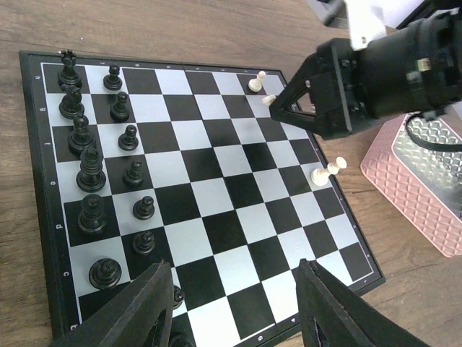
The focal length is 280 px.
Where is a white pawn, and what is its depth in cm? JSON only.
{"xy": [320, 175], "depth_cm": 29.9}
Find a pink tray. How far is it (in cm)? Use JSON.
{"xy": [392, 165], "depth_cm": 34.2}
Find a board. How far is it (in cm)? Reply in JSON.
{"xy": [242, 212], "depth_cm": 25.0}
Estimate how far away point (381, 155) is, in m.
0.349
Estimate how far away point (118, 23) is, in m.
0.312
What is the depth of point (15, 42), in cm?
25.0
